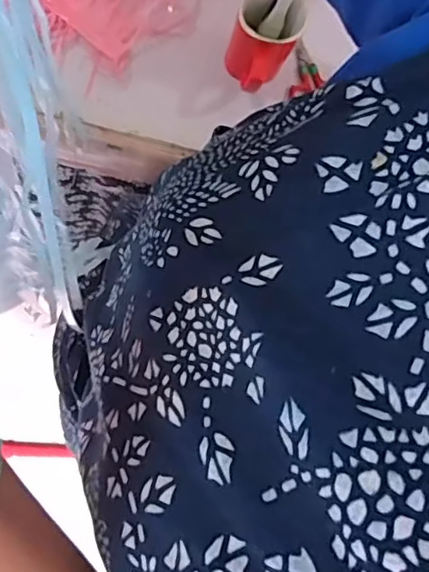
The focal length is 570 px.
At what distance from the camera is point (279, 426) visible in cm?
21.3

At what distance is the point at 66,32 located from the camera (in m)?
0.628

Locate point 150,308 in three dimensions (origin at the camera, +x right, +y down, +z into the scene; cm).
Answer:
(-3.2, 1.0, 26.9)

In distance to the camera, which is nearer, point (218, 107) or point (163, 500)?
point (163, 500)

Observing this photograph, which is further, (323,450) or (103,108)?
(103,108)

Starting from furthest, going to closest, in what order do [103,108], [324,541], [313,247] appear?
[103,108]
[313,247]
[324,541]

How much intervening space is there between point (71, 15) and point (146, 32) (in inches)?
3.75

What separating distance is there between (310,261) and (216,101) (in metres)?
0.495

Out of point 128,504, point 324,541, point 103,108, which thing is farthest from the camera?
point 103,108

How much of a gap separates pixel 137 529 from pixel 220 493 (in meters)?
0.045

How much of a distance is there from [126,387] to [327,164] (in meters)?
0.137

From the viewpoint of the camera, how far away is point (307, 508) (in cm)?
20.1

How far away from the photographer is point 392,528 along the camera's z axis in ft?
0.591

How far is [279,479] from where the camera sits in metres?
0.211

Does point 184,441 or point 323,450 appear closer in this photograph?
point 323,450

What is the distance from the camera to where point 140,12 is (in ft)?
2.197

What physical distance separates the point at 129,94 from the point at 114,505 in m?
0.516

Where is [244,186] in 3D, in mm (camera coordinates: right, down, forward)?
(11, -44, 250)

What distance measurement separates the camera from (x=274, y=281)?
0.231 metres

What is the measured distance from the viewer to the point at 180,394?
24.5 cm

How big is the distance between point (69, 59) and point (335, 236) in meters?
0.527

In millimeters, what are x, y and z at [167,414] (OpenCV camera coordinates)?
(-22, 53, 247)

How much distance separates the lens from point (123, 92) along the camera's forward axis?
2.128 ft
